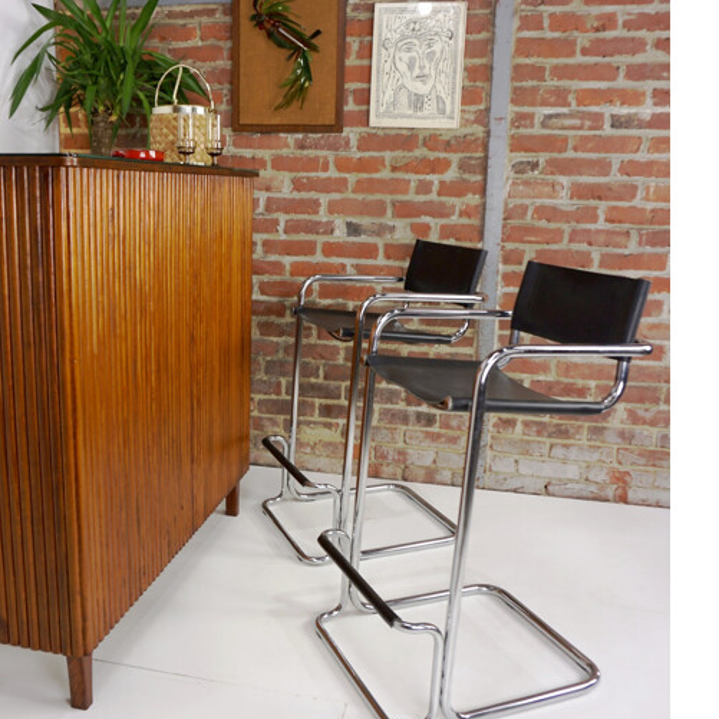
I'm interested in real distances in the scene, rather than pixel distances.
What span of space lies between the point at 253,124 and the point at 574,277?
1600 mm

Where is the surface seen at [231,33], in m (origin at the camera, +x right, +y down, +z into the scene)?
(-0.52, -1.32, 3.06)

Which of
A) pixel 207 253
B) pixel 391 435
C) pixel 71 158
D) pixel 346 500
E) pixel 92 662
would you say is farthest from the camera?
pixel 391 435

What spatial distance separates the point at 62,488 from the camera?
1582mm

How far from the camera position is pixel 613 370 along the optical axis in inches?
123

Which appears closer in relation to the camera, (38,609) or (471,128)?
(38,609)

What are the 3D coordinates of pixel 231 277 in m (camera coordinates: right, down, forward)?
(-0.42, -0.27, 2.49)

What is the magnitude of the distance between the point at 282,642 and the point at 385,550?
0.55 m

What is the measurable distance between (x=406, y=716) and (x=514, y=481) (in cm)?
155

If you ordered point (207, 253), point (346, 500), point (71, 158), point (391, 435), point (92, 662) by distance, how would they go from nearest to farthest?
1. point (71, 158)
2. point (92, 662)
3. point (207, 253)
4. point (346, 500)
5. point (391, 435)

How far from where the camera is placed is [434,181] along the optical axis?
308 cm

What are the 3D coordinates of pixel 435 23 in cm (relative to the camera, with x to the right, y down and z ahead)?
(29, -128, 295)

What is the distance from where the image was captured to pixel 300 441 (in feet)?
11.0

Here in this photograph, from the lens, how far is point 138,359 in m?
1.82

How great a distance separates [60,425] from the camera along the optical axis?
155cm

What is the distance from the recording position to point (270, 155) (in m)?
3.14

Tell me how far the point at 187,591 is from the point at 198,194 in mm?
1182

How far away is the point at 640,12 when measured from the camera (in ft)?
9.43

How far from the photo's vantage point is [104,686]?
1851 mm

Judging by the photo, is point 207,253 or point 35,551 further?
point 207,253

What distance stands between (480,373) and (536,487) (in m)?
1.70

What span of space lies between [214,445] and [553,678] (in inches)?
45.8

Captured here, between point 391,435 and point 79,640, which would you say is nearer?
point 79,640
